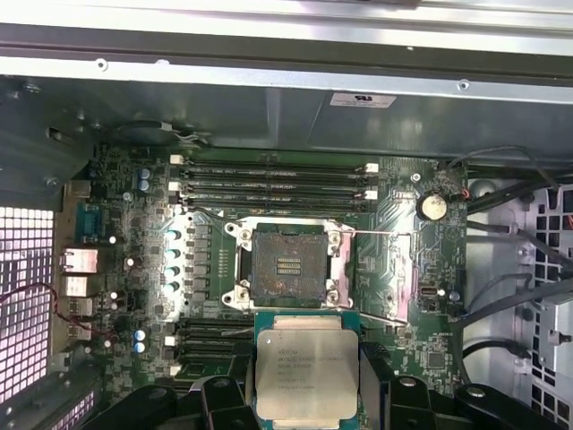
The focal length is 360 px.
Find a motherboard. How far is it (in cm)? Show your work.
Location: (195, 239)
Edges: (65, 273), (464, 281)
Apparent size = √((464 − 65)² + (281 − 273)²) = 399 px
Real size ≈ 30.4 cm
Depth = focal length × real size ÷ apparent size = 360 × 30.4 ÷ 399 = 27.4 cm
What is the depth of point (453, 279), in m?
0.29
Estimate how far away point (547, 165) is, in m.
0.30
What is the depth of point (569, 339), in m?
0.21
